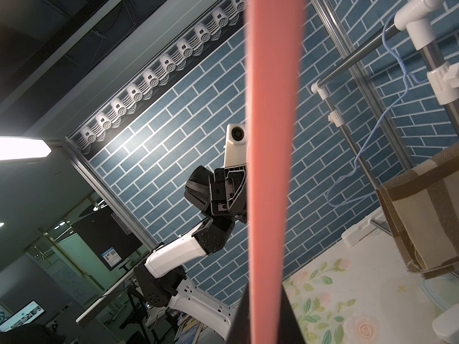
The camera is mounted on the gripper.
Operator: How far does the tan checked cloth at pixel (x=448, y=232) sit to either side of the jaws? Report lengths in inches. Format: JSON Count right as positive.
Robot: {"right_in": 13.0}
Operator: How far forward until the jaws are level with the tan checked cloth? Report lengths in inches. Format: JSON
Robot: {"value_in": 8.0}
